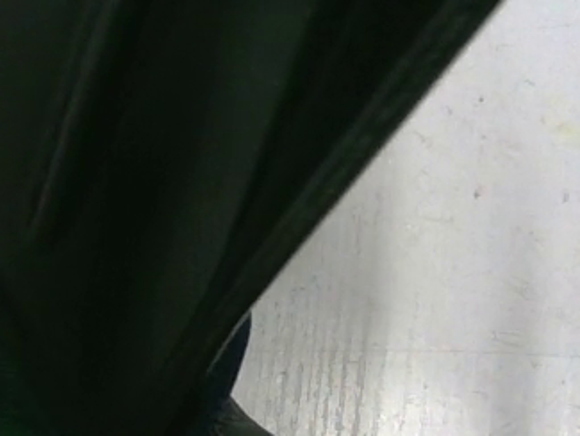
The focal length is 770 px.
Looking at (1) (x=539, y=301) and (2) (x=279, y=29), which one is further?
(1) (x=539, y=301)

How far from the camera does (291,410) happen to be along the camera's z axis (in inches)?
6.12

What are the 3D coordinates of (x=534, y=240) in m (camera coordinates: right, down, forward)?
(0.049, 0.005, 0.174)

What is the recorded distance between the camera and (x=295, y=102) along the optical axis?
6.5cm

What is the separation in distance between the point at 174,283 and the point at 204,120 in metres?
0.020

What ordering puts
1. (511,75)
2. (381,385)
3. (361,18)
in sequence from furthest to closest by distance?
(511,75) > (381,385) > (361,18)

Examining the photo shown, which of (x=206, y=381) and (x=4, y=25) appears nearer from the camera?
(x=4, y=25)

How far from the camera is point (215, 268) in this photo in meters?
0.078

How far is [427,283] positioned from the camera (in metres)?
0.167

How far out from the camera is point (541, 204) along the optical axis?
0.578 ft

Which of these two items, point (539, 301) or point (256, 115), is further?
point (539, 301)

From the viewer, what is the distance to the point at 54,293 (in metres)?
0.080

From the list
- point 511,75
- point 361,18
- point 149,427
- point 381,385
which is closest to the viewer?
point 361,18

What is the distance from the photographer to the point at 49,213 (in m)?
0.074

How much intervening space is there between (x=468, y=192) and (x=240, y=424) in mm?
88

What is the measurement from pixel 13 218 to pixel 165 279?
0.056 ft

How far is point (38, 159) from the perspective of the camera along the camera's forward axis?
0.070 m

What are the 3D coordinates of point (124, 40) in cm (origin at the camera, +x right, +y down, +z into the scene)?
(-1.4, -1.5, 6.3)

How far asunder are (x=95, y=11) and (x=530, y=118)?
13.4 centimetres

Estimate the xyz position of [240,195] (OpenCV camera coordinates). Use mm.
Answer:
(-5, -2, 72)

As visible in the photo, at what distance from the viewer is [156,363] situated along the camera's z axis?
8.8 cm
